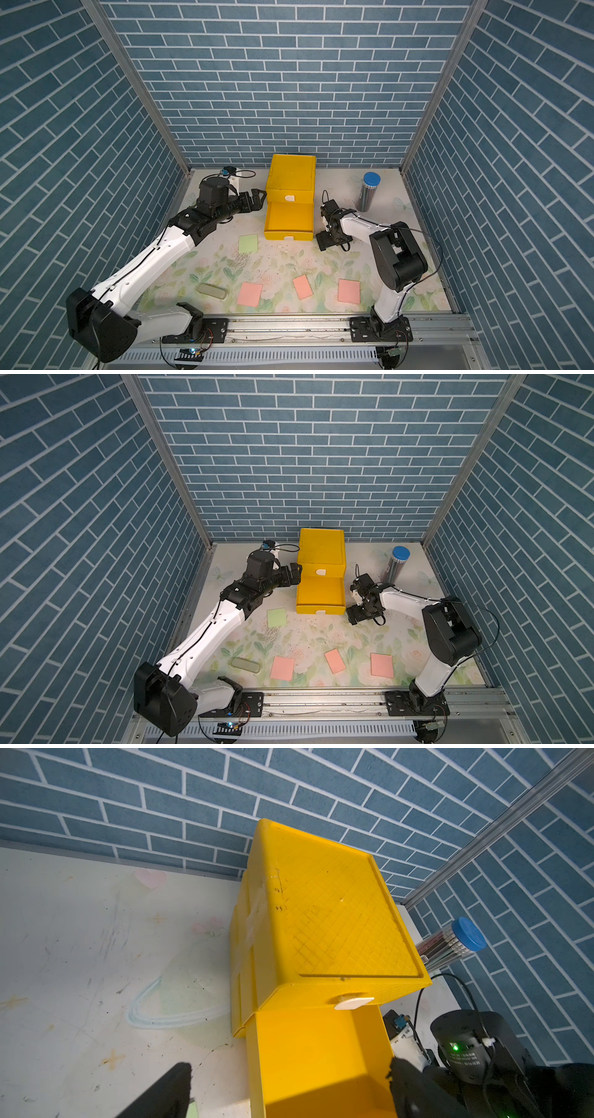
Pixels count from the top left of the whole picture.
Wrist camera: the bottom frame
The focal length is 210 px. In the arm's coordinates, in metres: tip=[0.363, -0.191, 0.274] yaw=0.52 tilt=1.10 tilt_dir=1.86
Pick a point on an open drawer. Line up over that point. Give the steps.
Open drawer: at (308, 1055)
Where the gripper would land: (213, 1084)
Offset right in the picture ≈ 0.116 m
Offset up in the picture ≈ 0.032 m
Picture right, in the arm's axes = (cos(yaw), sin(yaw)) = (cos(0.52), sin(0.52)) = (0.868, 0.497)
Picture up, in the arm's axes = (-sin(yaw), cos(yaw)) = (-0.497, 0.868)
Move = offset right × picture right + offset up × picture up = 0.116 × (0.868, 0.497) + 0.032 × (-0.497, 0.868) = (0.085, 0.085) m
New position = tip + move = (0.363, -0.191) + (0.085, 0.085) = (0.448, -0.106) m
Length of the move = √(0.085² + 0.085²) = 0.120 m
Already lined up (within 0.02 m)? 0.120 ≥ 0.02, so no
